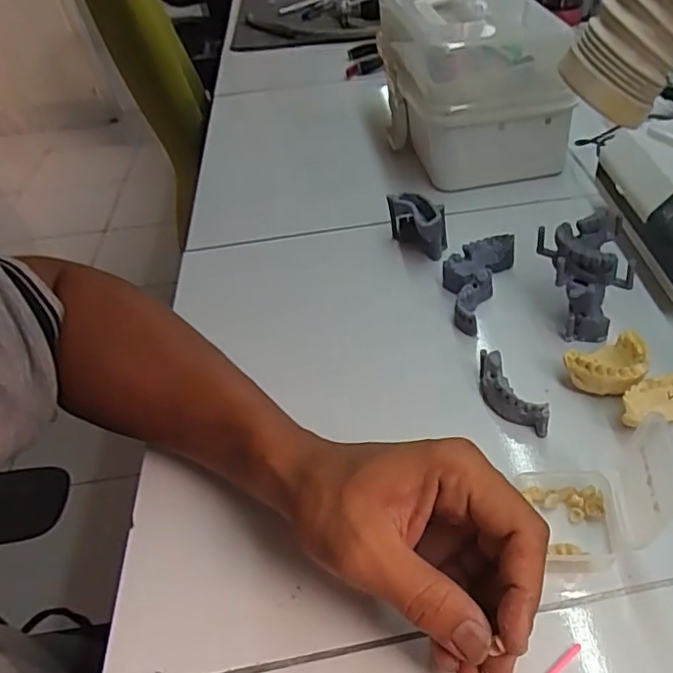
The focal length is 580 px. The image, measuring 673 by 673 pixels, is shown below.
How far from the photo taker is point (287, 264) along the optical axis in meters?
0.592

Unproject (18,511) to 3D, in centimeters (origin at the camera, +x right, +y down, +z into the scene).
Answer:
(-25.0, 14.8, 51.1)

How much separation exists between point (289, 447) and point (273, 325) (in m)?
0.329

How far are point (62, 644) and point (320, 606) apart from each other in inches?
11.08

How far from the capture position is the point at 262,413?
324 millimetres

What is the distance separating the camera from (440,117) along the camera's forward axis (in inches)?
21.95

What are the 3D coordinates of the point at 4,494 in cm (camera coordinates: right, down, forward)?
(-26.4, 13.6, 52.3)

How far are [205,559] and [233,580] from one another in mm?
23

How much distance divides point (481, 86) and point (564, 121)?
0.087 meters

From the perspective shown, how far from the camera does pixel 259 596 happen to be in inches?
11.89

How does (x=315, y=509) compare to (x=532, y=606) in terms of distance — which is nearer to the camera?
(x=532, y=606)

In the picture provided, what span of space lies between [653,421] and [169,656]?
302mm

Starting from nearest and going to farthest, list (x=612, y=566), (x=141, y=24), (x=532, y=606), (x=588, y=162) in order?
1. (x=532, y=606)
2. (x=612, y=566)
3. (x=588, y=162)
4. (x=141, y=24)

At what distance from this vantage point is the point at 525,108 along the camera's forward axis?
0.559 meters

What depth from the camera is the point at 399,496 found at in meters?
0.250

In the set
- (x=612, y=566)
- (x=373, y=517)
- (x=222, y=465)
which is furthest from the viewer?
(x=222, y=465)

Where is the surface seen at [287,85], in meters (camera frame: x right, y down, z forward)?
(-0.051, -0.320, 0.865)

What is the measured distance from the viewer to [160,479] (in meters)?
0.374

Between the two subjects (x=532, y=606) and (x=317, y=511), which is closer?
(x=532, y=606)

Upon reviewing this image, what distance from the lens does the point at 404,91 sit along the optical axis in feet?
2.064

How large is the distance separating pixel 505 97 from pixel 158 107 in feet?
2.106

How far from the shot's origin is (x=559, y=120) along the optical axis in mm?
563

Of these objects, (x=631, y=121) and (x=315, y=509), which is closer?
(x=315, y=509)
